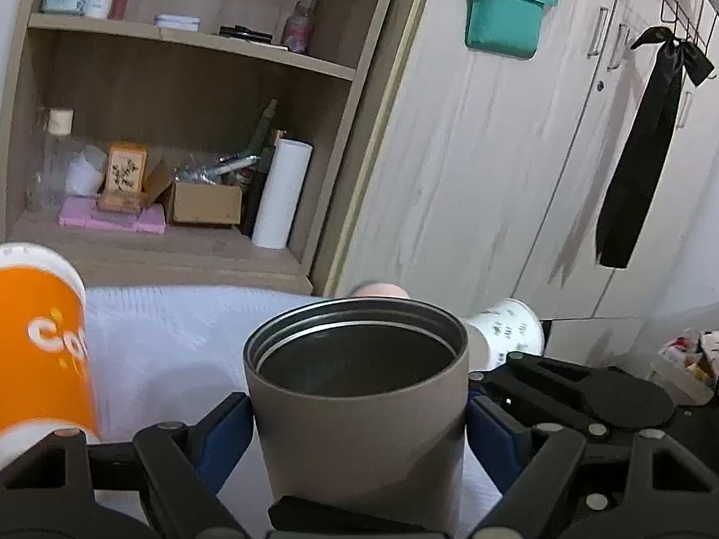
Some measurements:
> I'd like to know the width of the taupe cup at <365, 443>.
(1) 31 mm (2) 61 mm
(2)
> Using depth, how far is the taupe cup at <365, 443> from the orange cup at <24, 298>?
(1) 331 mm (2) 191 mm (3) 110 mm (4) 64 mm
(2)
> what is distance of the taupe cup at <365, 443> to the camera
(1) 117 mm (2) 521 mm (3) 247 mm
(1)
